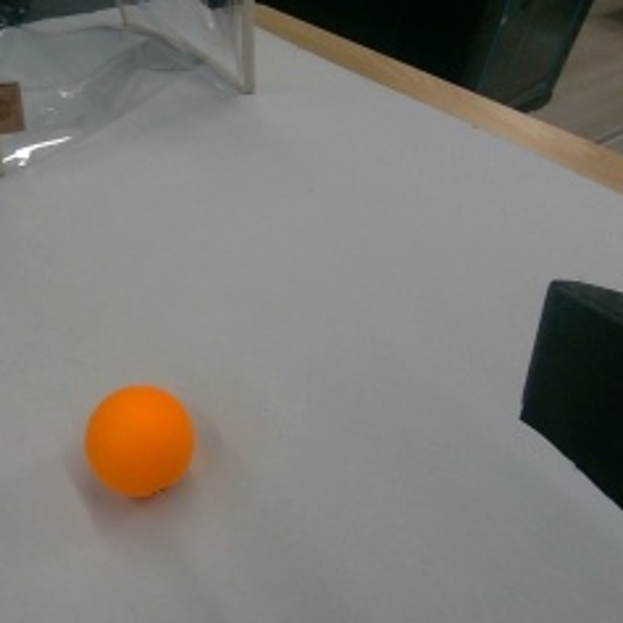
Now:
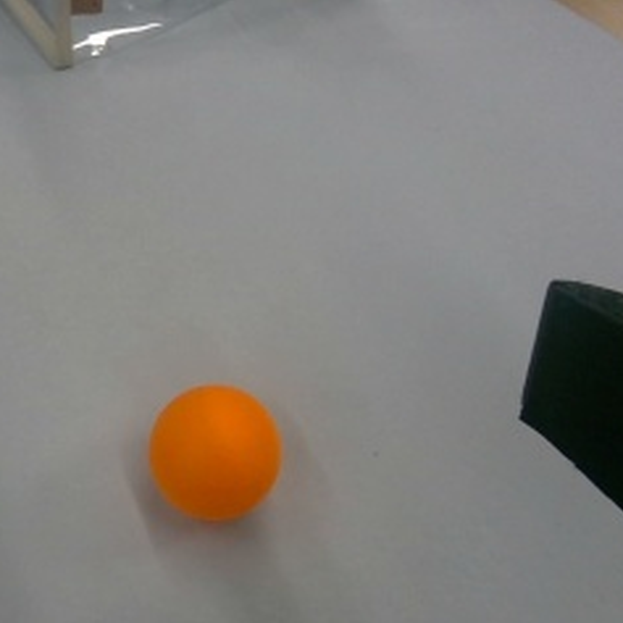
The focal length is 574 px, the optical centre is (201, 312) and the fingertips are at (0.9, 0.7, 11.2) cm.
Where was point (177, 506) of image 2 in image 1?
[110, 486]
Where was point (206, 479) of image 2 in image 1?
[132, 456]
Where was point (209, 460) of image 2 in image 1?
[133, 440]
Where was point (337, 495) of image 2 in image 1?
[253, 472]
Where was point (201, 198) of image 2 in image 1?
[119, 261]
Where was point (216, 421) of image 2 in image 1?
[137, 410]
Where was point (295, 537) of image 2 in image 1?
[220, 509]
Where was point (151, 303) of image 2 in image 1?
[81, 344]
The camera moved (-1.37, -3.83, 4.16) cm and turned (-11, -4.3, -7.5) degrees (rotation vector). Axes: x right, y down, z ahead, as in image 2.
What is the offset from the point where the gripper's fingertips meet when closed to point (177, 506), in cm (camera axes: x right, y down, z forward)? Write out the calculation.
In image 1: (110, 486)
Lens distortion: small
With the camera's turn undone = (110, 486) rotated by (11, 4.3, 7.5) degrees = (142, 360)
Shift in y = 360 - 506 = -146 px
Pixels from centre = 360 - 312 = 48 px
Depth = (focal length * move down - pixels from centre * move ahead) / shift = (574 * (-3.83) - 48 * 4.16) / (-146) = (-2198.42 - 199.68) / (-146) = -2398.1 / (-146) = 16.4 cm
Right of the camera = (x - centre x) * depth / focal length = (177 - 201) * 16.4 / 574 = -0.7 cm
Down from the camera = (y - centre y) * depth / focal length = (506 - 312) * 16.4 / 574 = 5.5 cm
From the fingertips = (right, down, depth) - fingertips = (-0.7, 5.5, 16.4) - (0.9, 0.7, 11.2) = (-1.6, 4.8, 5.2) cm
Between the fingers? no
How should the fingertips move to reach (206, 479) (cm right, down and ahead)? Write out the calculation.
In image 1: (132, 456)
Lens distortion: small
With the camera's turn undone = (132, 456) rotated by (11, 4.3, 7.5) degrees = (166, 336)
Shift in y = 336 - 479 = -143 px
Pixels from centre = 336 - 312 = 24 px
Depth = (focal length * move down - pixels from centre * move ahead) / shift = (574 * (-3.83) - 24 * 4.16) / (-143) = (-2198.42 - 99.84) / (-143) = -2298.26 / (-143) = 16.1 cm
Right of the camera = (x - centre x) * depth / focal length = (206 - 201) * 16.1 / 574 = 0.1 cm
Down from the camera = (y - centre y) * depth / focal length = (479 - 312) * 16.1 / 574 = 4.7 cm
From the fingertips = (right, down, depth) - fingertips = (0.1, 4.7, 16.1) - (0.9, 0.7, 11.2) = (-0.8, 4.0, 4.9) cm
Between the fingers? no
